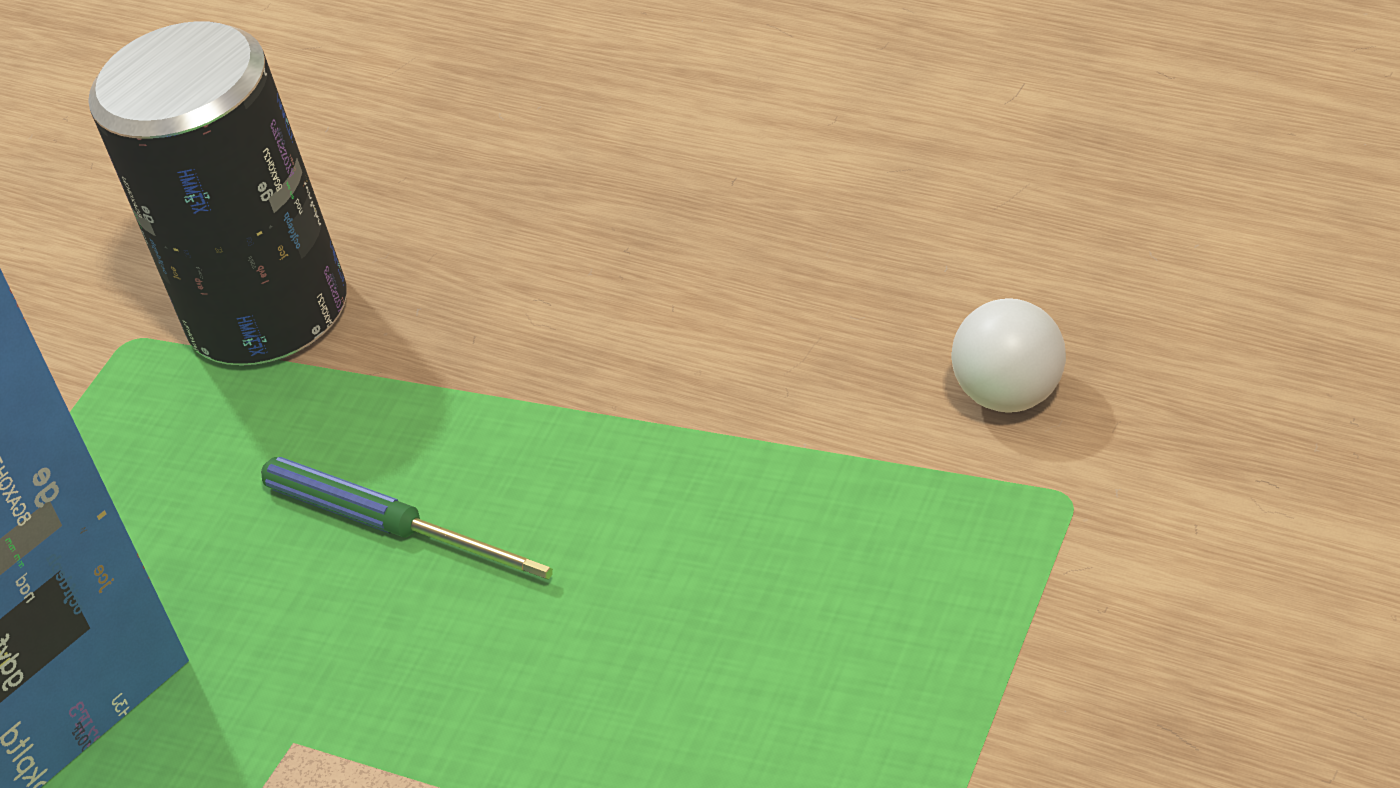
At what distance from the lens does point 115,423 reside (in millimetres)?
996

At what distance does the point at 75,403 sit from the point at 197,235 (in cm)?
10.1

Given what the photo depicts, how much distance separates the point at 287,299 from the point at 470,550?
0.468 ft

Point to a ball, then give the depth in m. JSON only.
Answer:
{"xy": [1008, 355], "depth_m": 0.890}

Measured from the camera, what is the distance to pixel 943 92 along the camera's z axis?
1.05 meters

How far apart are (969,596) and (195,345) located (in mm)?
333

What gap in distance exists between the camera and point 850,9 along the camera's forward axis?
1105 mm

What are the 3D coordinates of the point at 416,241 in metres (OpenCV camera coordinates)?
(-0.114, -0.061, 1.044)

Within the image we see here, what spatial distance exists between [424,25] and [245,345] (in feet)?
0.72

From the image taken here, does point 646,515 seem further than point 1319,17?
No

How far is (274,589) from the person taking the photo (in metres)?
0.92

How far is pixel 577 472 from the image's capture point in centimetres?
93.4

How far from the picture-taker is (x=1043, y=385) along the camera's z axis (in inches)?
35.31

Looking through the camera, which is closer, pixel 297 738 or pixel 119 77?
pixel 297 738

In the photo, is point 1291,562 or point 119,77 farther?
point 119,77

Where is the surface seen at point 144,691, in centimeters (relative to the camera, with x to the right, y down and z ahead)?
(-19.0, 10.2, 88.9)

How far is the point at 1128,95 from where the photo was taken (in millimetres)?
1032

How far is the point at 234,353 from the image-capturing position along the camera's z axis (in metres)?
1.00
